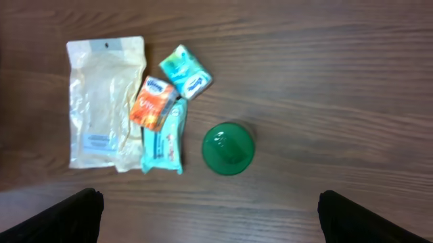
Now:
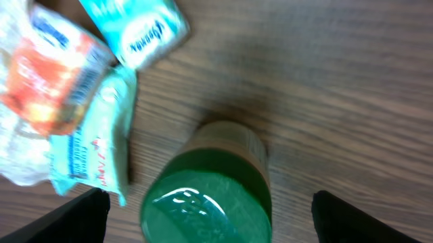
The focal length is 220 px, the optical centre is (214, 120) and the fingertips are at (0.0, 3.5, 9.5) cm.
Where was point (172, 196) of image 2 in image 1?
[214, 137]
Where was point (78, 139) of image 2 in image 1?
[160, 136]
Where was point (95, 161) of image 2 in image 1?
[168, 147]
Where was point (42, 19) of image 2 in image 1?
[151, 81]
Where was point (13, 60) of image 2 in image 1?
[137, 99]
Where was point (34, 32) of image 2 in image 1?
[148, 86]
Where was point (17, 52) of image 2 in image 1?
[140, 95]
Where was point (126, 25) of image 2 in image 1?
[186, 80]
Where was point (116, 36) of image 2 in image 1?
[181, 85]
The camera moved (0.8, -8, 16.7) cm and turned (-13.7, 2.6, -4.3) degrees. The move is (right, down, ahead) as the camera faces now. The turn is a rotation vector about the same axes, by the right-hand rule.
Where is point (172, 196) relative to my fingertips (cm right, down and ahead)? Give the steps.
In image 1: (214, 137)
Lens distortion: small
Corrected for the turn = (214, 137) rotated by (13.7, -2.6, 4.3) degrees = (205, 84)
Disparity in y = 84 − 196 = -112 px
Pixels from centre = 84 − 120 = -36 px
Depth = (focal length × move down − pixels from centre × move ahead) / disparity = (220 × (-8) − (-36) × 16.7) / (-112) = (-1760 − (-601.2)) / (-112) = -1158.8 / (-112) = 10.3 cm
Right of the camera = (x − centre x) × depth / focal length = (172 − 214) × 10.3 / 220 = -2.0 cm
Down from the camera = (y − centre y) × depth / focal length = (196 − 120) × 10.3 / 220 = 3.6 cm
From the fingertips = (right, down, depth) − fingertips = (-2.0, 3.6, 10.3) − (0.0, 3.5, 9.5) = (-2.0, 0.1, 0.8) cm
Between the fingers? maybe
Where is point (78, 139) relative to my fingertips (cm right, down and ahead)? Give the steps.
In image 1: (160, 136)
Lens distortion: small
Corrected for the turn = (160, 136) rotated by (13.7, -2.6, 4.3) degrees = (149, 78)
Disparity in x = 149 − 78 = 71 px
Pixels from centre = 149 − 214 = -65 px
Depth = (focal length × move right − pixels from centre × move ahead) / disparity = (220 × 0.8 − (-65) × 16.7) / 71 = (176 − (-1085.5)) / 71 = 1261.5 / 71 = 17.8 cm
Right of the camera = (x − centre x) × depth / focal length = (78 − 214) × 17.8 / 220 = -11.0 cm
Down from the camera = (y − centre y) × depth / focal length = (139 − 120) × 17.8 / 220 = 1.5 cm
From the fingertips = (right, down, depth) − fingertips = (-11.0, 1.5, 17.8) − (0.0, 3.5, 9.5) = (-11.0, -2.0, 8.3) cm
Between the fingers? no
